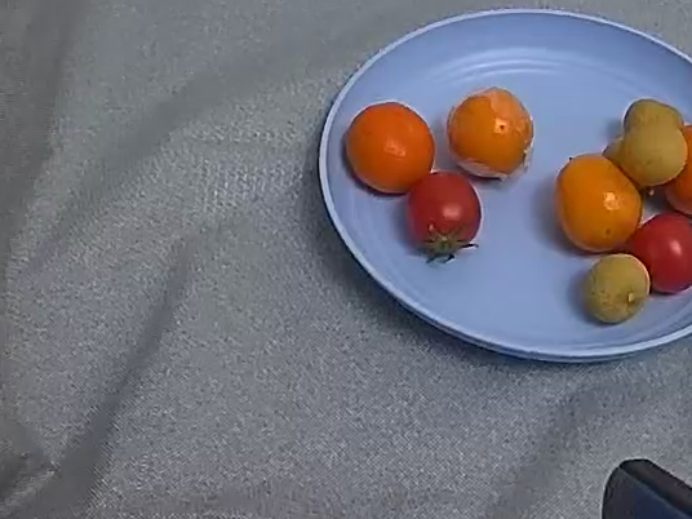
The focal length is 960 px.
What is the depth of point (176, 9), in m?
0.511
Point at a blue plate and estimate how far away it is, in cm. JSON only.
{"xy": [514, 289], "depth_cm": 37.4}
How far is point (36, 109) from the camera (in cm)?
41.9
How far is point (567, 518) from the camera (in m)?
0.311
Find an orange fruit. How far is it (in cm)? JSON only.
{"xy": [391, 150], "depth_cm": 39.5}
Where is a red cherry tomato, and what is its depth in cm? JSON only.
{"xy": [442, 208], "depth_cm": 37.7}
